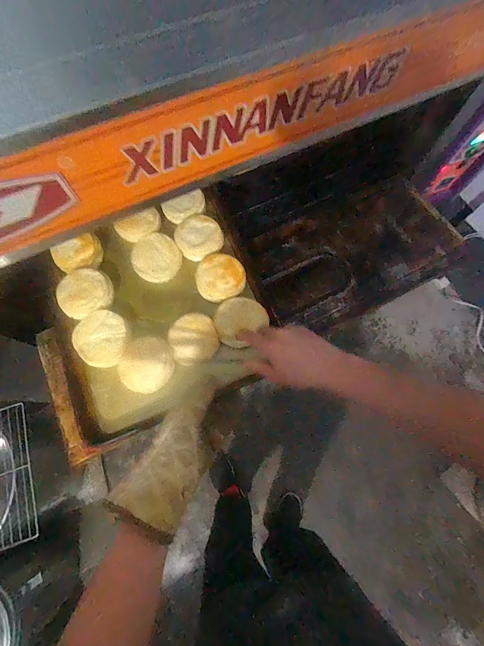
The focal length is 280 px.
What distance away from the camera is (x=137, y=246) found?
59.9cm

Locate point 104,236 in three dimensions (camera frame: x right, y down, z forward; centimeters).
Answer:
(-31.8, -20.0, 65.1)

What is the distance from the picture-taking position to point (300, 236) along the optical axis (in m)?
0.65

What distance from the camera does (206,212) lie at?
661 mm

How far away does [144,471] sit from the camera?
0.39 metres

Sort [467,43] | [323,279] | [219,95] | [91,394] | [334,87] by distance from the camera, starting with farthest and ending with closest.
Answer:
[323,279] > [91,394] > [467,43] > [334,87] > [219,95]

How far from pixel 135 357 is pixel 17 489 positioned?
77.1 cm

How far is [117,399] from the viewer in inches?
21.40

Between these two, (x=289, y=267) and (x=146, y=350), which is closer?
(x=146, y=350)

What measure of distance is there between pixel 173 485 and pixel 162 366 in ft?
0.64

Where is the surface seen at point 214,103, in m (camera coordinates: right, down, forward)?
(-0.026, -0.213, 0.275)

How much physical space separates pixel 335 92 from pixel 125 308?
0.51 metres

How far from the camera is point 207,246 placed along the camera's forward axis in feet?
1.98

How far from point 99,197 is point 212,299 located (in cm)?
29.2

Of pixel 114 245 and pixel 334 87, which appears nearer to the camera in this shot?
pixel 334 87

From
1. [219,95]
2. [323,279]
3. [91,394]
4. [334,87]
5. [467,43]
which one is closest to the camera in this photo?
[219,95]

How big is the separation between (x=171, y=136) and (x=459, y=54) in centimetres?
43.7

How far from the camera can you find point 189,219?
610mm

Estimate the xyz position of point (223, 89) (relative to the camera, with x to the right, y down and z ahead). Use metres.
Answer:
(-0.017, -0.221, 0.267)

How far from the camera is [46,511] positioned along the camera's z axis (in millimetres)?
885

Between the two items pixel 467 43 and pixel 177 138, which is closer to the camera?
pixel 177 138

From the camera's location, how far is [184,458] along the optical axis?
421 millimetres

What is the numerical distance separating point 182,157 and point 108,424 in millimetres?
468
